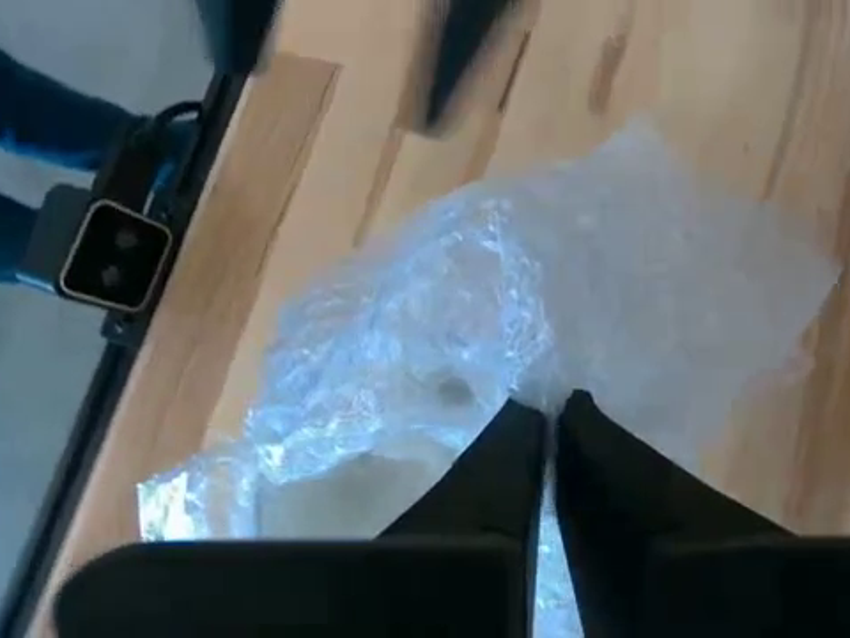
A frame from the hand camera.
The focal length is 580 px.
Before grasping the bubble wrap seen at 649,318, should you move the gripper right? True or false?
=> True.
